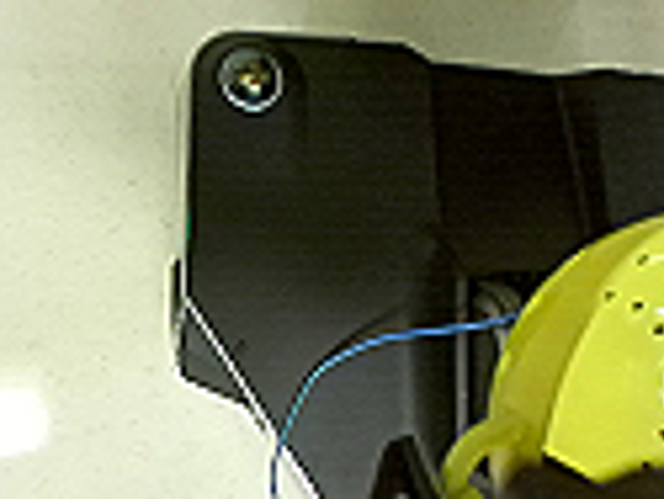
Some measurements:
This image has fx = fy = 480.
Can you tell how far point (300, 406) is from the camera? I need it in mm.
411 mm
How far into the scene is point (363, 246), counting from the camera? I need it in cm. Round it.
44 cm
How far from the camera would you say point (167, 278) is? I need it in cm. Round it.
70 cm
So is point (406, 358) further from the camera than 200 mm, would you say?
yes
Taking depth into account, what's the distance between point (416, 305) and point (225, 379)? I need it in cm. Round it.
18 cm
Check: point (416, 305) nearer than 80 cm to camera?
yes
